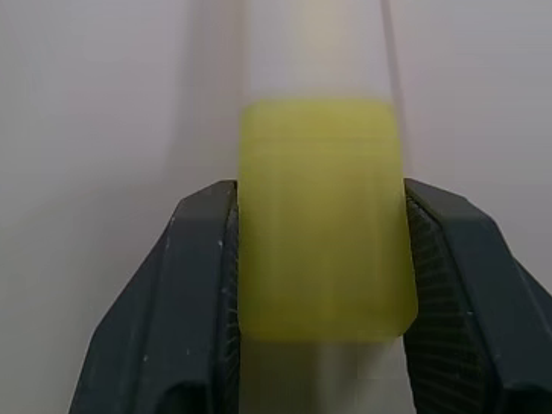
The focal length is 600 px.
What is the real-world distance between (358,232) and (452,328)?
0.064 ft

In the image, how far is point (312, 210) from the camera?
0.279ft

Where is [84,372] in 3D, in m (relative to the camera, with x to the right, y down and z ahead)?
(-0.019, 0.017, 0.061)

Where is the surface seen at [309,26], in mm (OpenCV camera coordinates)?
(6, -31, 100)

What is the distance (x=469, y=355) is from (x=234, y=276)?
0.028 metres

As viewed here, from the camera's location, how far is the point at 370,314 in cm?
8.1

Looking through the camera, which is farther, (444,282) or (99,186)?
(99,186)

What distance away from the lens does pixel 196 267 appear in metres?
0.069

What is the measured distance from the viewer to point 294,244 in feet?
0.272

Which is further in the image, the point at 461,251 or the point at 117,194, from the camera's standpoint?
the point at 117,194

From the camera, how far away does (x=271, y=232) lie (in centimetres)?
8.4

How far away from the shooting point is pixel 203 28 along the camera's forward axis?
0.390ft

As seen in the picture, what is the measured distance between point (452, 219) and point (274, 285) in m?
0.024

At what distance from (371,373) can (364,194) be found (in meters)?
0.029

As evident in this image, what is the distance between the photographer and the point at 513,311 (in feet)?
0.217

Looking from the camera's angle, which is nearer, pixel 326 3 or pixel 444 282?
pixel 444 282

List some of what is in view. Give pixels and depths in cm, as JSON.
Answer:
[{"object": "highlighter", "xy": [314, 98], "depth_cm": 9.5}]

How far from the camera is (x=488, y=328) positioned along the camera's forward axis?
0.212ft
